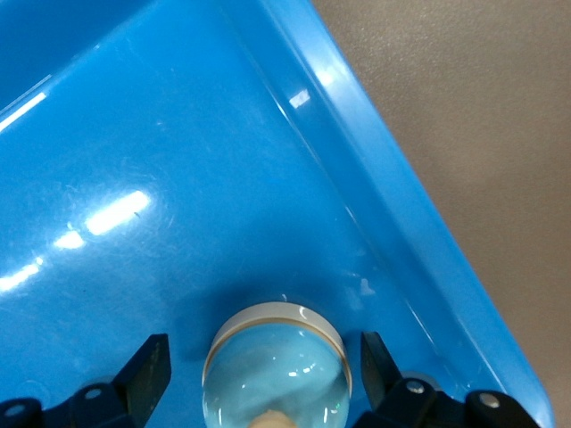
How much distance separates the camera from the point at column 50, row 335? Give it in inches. About 6.2 inches.
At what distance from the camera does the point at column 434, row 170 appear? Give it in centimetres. About 14.5 centimetres.
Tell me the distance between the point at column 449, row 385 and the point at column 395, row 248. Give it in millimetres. About 74 millimetres.
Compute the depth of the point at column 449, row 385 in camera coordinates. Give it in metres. About 0.151 metres.
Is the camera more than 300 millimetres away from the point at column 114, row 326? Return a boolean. False
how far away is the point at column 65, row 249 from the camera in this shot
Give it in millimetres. About 151 millimetres.
